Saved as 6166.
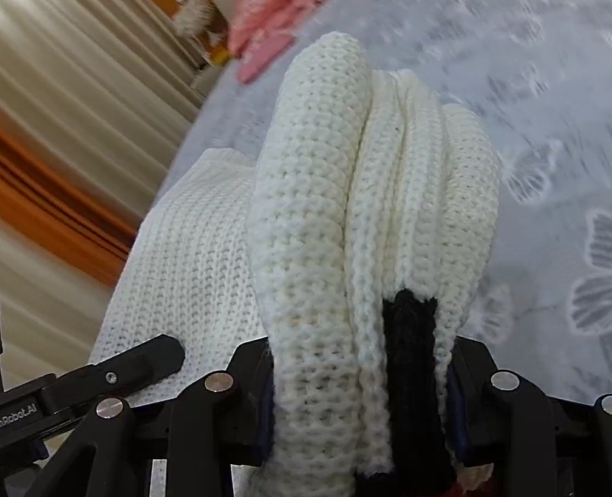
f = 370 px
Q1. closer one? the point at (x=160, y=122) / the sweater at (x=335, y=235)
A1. Closer: the sweater at (x=335, y=235)

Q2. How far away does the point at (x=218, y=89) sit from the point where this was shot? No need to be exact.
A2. That's 58 inches.

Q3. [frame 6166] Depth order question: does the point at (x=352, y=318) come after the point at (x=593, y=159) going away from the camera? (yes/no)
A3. No

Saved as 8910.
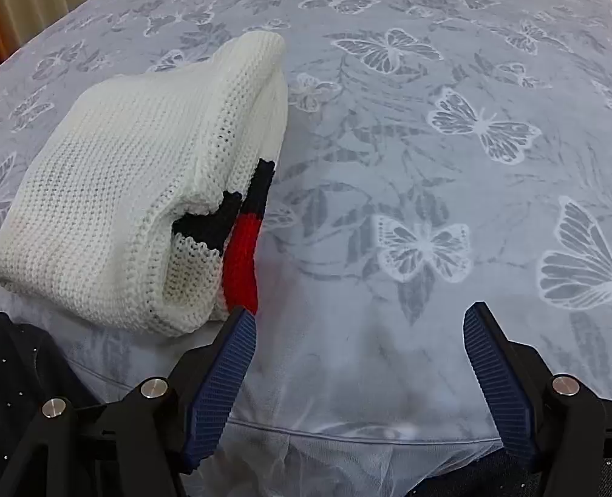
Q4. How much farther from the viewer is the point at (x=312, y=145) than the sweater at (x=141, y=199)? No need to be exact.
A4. Something like 5 inches.

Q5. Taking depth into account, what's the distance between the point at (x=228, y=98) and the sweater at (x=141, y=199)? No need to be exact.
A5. approx 3 inches

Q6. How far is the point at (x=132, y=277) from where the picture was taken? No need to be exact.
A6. Maybe 7 inches.

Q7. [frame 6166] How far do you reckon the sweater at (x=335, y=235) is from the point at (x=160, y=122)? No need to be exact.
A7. Around 87 inches.

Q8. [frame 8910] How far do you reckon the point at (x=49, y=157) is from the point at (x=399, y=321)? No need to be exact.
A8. I get 12 inches.

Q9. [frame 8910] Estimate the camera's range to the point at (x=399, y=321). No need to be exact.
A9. It's 9 inches away.

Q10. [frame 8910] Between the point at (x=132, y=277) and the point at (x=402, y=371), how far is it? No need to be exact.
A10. Approximately 6 inches.

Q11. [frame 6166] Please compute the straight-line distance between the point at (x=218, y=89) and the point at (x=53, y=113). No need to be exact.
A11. My estimate is 35 inches.

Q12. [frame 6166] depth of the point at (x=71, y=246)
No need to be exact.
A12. Maybe 56 inches.

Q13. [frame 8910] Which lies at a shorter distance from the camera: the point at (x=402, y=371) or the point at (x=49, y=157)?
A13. the point at (x=402, y=371)

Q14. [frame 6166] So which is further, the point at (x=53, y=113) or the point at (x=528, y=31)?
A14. the point at (x=53, y=113)

